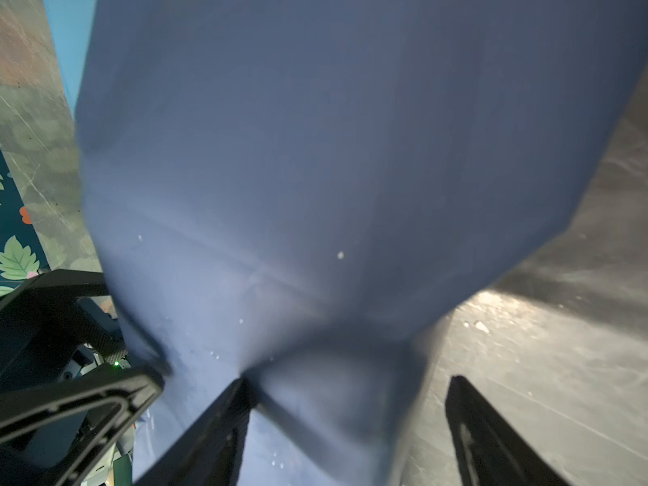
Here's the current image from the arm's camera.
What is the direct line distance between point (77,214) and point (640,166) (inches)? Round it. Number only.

19

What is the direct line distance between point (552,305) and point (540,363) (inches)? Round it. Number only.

1

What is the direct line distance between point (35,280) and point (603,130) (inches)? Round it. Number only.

11

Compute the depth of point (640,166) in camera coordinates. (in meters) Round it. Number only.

0.07

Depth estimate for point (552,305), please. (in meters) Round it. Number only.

0.10

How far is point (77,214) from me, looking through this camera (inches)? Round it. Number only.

14

